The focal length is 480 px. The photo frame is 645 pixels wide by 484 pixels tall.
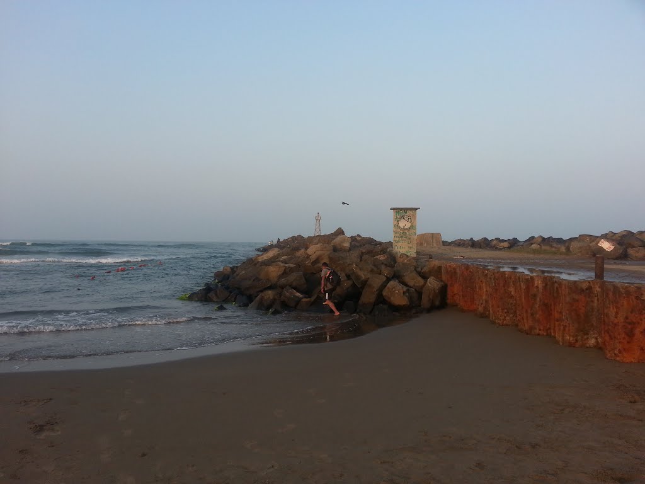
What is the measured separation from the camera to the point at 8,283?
22938 mm

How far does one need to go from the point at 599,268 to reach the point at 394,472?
23.8 feet

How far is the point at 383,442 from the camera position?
4.88 meters

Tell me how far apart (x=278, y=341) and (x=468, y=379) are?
4.99 metres

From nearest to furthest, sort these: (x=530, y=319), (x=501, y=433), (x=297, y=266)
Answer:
(x=501, y=433) → (x=530, y=319) → (x=297, y=266)

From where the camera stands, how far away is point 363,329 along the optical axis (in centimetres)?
1219

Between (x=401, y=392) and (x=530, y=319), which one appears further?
(x=530, y=319)

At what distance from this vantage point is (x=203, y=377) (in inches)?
298

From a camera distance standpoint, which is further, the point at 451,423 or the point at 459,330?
the point at 459,330

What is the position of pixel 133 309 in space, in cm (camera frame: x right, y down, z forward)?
(-639, 227, 1633)

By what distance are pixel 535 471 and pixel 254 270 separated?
16.7 meters

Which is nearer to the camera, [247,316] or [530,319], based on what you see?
[530,319]

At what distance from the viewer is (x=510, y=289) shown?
959 centimetres

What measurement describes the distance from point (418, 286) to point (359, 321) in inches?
85.9

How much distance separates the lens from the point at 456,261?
60.7 feet

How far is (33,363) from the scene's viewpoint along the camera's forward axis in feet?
29.1

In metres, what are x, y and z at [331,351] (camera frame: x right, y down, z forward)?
(0.16, 2.09, 9.20)

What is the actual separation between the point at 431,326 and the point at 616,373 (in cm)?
478

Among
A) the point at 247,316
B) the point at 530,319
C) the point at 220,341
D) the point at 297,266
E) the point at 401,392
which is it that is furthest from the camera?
the point at 297,266

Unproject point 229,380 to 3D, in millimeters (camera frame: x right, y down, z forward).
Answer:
(-1413, 2102, 7352)

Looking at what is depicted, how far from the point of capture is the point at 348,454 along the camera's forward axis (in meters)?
4.64

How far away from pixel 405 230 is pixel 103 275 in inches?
761

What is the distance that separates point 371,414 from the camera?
18.6 feet
